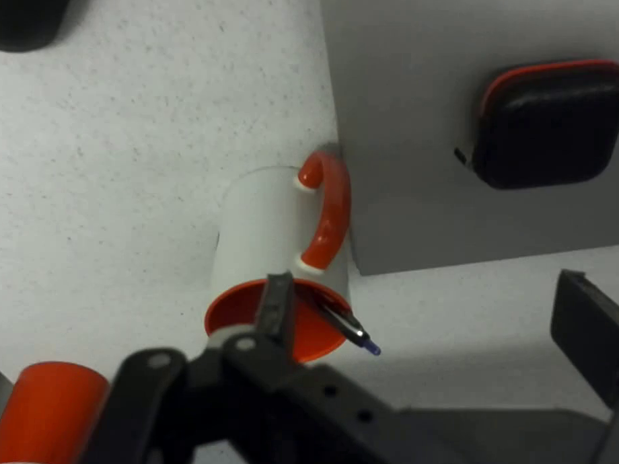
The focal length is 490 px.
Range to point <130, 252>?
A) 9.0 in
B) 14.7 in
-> B)
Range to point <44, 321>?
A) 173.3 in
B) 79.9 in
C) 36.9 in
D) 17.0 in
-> D)
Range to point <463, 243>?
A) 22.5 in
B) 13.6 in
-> B)
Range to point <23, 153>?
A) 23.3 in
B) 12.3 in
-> B)
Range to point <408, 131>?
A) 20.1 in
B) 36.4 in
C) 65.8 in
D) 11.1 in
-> D)
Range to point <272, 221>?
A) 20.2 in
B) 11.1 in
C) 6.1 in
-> B)
